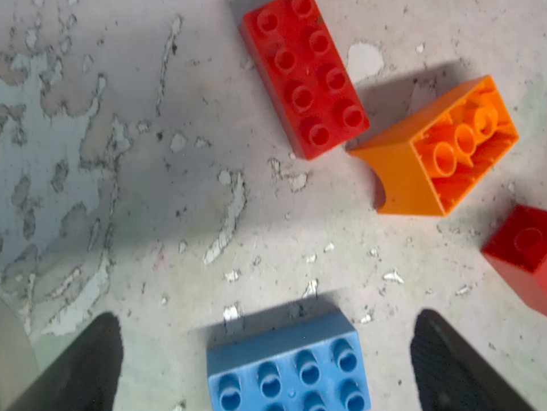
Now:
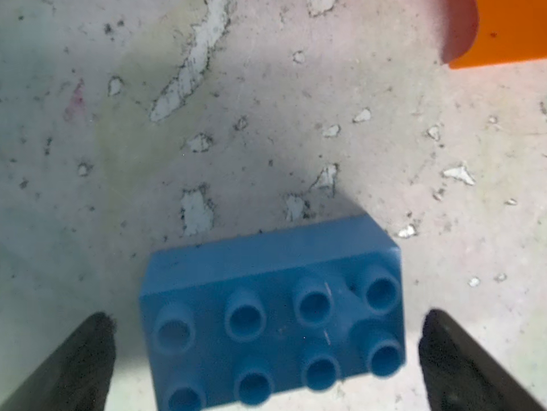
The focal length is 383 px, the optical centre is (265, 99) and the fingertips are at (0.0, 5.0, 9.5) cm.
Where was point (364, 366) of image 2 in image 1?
[344, 409]
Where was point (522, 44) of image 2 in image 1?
[406, 206]
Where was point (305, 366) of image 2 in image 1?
out of view
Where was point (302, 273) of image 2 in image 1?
[301, 353]
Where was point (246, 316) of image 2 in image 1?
[271, 384]
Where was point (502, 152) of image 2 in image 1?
[418, 260]
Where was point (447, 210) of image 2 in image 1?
[389, 301]
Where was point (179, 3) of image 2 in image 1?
[217, 194]
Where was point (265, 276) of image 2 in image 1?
[280, 358]
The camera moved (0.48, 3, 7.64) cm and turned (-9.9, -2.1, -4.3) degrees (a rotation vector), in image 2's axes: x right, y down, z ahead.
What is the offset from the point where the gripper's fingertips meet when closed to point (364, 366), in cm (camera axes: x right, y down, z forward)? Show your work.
In image 1: (344, 409)
Lens distortion: small, but non-square pixels can throw off triangulation
Depth ≈ 9.0 cm
Right of the camera ≈ 2.3 cm
Down from the camera ≈ 5.8 cm
From the fingertips = (right, down, depth) − fingertips = (2.3, 5.8, 9.0) − (0.0, 5.0, 9.5) = (2.3, 0.8, -0.5) cm
Between the fingers? maybe
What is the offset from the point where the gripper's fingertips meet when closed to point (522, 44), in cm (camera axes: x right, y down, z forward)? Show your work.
In image 1: (406, 206)
Lens distortion: small
Corrected for the turn = (406, 206) rotated by (9.9, 2.1, 4.3) degrees = (411, 149)
Parallax in x = 411 − 522 = -111 px
Pixels from centre = 411 − 265 = 146 px
Depth = (focal length × move right − pixels from centre × move ahead) / parallax = (383 × 0.48 − 146 × 7.64) / (-111) = (183.84 − 1115.44) / (-111) = -931.6 / (-111) = 8.4 cm
Right of the camera = (x − centre x) × depth / focal length = (522 − 265) × 8.4 / 383 = 5.6 cm
Down from the camera = (y − centre y) × depth / focal length = (44 − 99) × 8.4 / 383 = -1.2 cm
From the fingertips = (right, down, depth) − fingertips = (5.6, -1.2, 8.4) − (0.0, 5.0, 9.5) = (5.6, -6.2, -1.1) cm
Between the fingers? no
